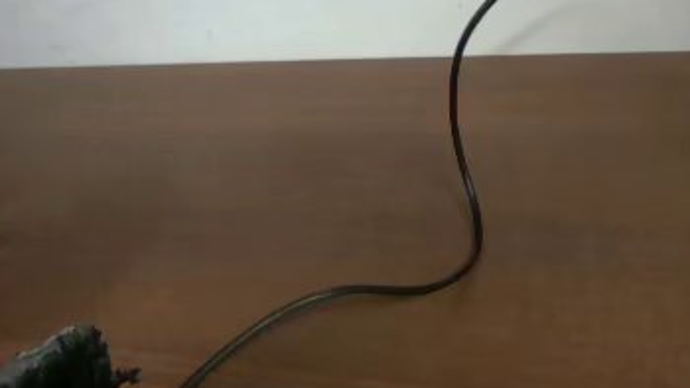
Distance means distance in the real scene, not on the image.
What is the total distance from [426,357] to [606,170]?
0.197 m

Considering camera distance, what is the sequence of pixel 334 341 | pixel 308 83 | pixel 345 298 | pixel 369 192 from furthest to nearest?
pixel 308 83 → pixel 369 192 → pixel 345 298 → pixel 334 341

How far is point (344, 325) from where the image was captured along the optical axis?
0.348m

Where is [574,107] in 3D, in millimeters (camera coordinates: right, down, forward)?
(187, -70, 498)

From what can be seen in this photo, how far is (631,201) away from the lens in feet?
1.280

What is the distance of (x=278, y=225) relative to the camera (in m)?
0.432

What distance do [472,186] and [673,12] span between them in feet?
0.934

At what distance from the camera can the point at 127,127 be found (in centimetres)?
59.4

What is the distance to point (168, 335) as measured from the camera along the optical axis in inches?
14.37

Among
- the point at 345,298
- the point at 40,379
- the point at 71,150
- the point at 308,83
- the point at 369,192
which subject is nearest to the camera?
the point at 40,379

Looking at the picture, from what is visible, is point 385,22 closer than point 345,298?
No

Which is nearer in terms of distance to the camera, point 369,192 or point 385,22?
point 369,192

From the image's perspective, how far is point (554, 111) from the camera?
501 millimetres

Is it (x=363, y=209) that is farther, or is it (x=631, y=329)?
(x=363, y=209)

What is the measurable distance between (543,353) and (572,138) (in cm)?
20.8

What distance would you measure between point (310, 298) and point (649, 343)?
0.586 ft

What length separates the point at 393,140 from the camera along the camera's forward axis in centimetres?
50.0

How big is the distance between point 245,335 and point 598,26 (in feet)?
1.388

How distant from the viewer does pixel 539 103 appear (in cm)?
51.4

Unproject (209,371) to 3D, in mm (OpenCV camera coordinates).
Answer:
(-66, 87, 339)

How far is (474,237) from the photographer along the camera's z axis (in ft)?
1.275

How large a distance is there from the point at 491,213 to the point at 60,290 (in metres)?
0.268

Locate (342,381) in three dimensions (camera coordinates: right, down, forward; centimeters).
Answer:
(0.0, 8.9, 31.9)
